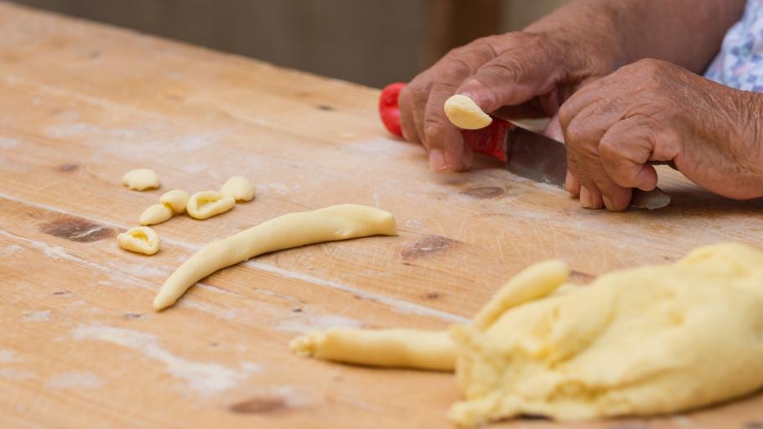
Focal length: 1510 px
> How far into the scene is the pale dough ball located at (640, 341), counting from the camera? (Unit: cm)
69.2 centimetres.
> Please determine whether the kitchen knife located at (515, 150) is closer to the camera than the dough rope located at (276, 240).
No.
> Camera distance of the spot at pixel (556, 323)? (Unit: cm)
69.8 centimetres.
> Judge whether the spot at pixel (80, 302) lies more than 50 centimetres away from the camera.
Yes.
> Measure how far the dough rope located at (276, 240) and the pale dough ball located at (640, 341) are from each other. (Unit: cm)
23.9 centimetres.
